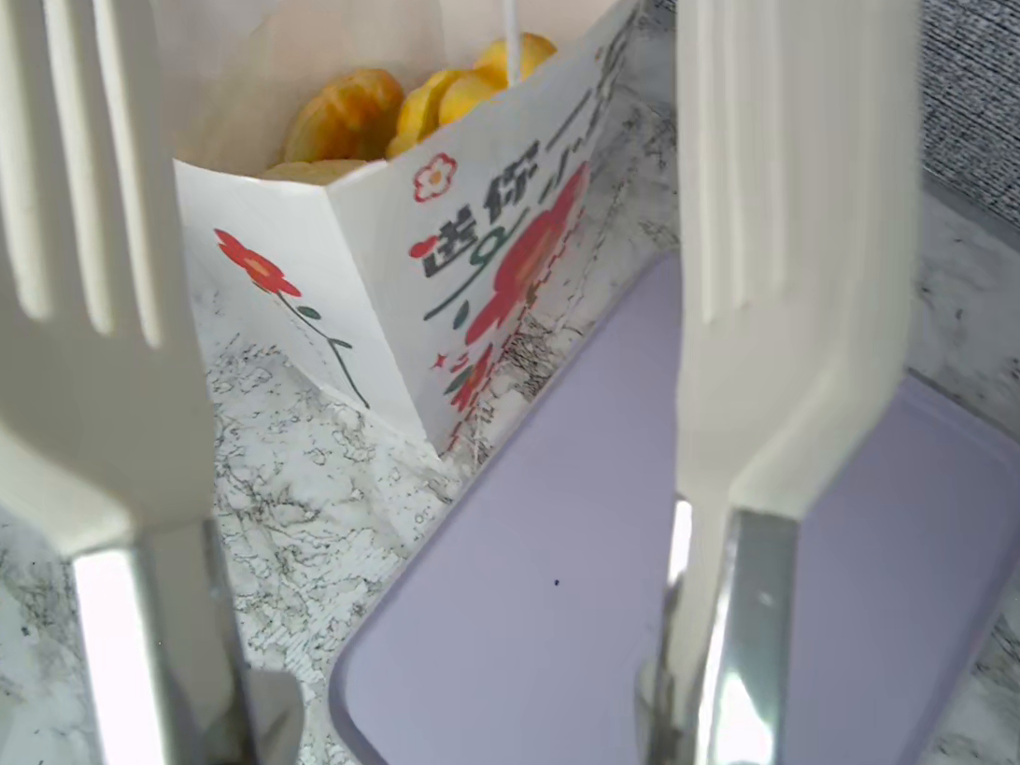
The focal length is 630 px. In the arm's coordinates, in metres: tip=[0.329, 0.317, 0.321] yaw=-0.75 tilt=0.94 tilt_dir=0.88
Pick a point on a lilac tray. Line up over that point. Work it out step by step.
Lilac tray: at (481, 691)
Going straight down, the gripper lands at: (516, 696)
Offset right in the image ≈ -0.020 m
Offset up in the image ≈ 0.001 m
Image right, in the arm's axes = (cos(yaw), sin(yaw)) = (cos(-0.75), sin(-0.75)) = (0.732, -0.682)
Image up, in the arm's axes = (-sin(yaw), cos(yaw)) = (0.682, 0.732)
Move = offset right · image right + offset up · image up = -0.020 · (0.732, -0.682) + 0.001 · (0.682, 0.732) = (-0.014, 0.014) m
Target = tip + move = (0.329, 0.317) + (-0.014, 0.014) = (0.315, 0.331) m
Distance to move = √((-0.014)² + 0.014²) = 0.01980 m
Lined up before moving (within 0.02 m)? 0.01980 < 0.02, so yes
